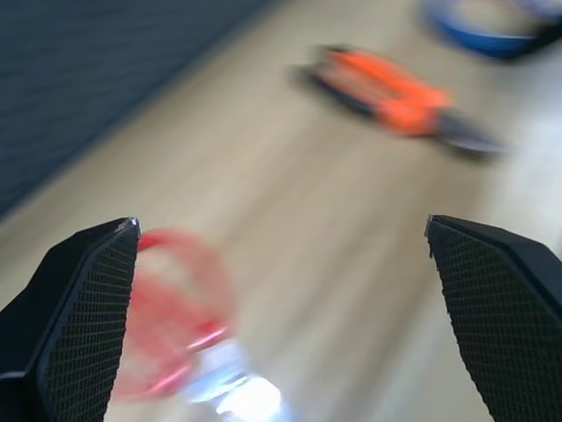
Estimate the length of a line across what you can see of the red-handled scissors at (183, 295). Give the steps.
True size ~ 8.9 cm
Opposite edges: (166, 395), (194, 238)
Apparent size = sqrt((194 - 166)**2 + (395 - 238)**2) = 159 px
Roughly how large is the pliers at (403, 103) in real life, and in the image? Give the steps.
True size ~ 15.3 cm
Opposite edges: (320, 57), (495, 154)
Apparent size = sqrt((495 - 320)**2 + (154 - 57)**2) = 200 px
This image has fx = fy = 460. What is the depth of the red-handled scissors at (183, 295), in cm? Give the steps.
Distance from the camera = focal length * true size / apparent size = 460 * 8.9 / 159 = 25.7 cm
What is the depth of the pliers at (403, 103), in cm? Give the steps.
Distance from the camera = focal length * true size / apparent size = 460 * 15.3 / 200 = 35.2 cm
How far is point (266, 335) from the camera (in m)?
0.245
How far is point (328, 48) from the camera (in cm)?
38.7
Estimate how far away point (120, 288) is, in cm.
9.2
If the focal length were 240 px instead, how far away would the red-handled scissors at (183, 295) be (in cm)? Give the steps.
Distance from the camera = focal length * true size / apparent size = 240 * 8.9 / 159 = 13.4 cm
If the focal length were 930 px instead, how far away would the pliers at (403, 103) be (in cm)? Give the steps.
Distance from the camera = focal length * true size / apparent size = 930 * 15.3 / 200 = 71.1 cm
